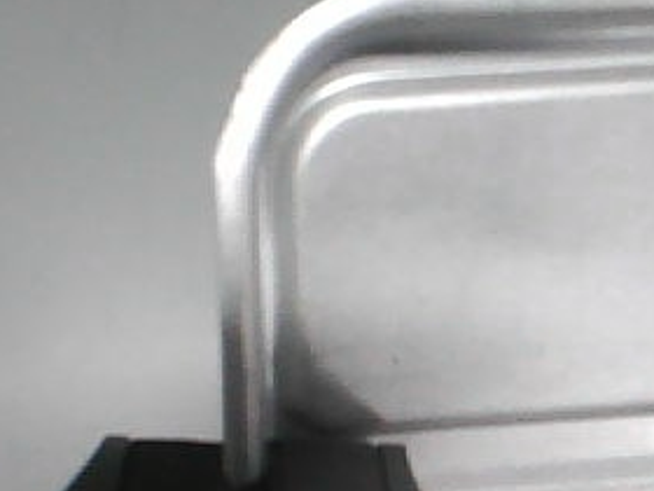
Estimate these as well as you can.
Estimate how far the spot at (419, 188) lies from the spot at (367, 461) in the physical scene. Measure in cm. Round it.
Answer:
4 centimetres
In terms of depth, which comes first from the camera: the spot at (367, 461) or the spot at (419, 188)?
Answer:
the spot at (367, 461)
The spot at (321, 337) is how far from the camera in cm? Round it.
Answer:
13 centimetres
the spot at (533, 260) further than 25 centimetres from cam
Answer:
no
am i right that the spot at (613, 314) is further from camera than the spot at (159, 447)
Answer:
yes
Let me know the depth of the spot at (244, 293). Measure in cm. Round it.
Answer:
13 centimetres
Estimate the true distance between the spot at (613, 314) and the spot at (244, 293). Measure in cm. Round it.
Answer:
5 centimetres
